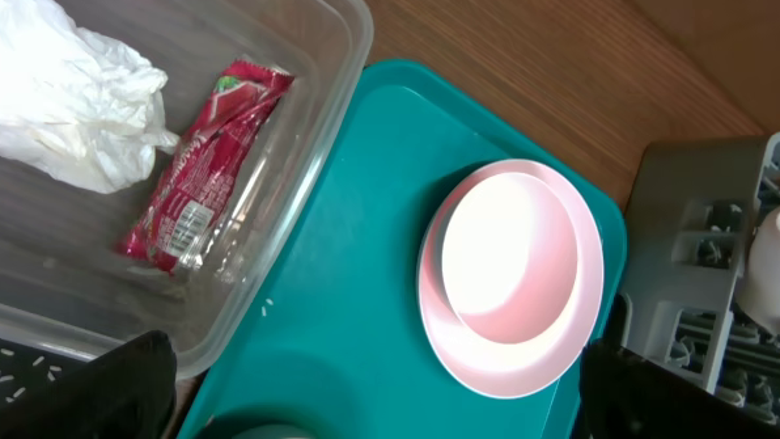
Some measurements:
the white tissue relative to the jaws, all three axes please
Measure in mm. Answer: left: 158, up: 29, forward: 134
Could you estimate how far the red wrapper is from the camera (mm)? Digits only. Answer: 244
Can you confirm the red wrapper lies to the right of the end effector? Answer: nope
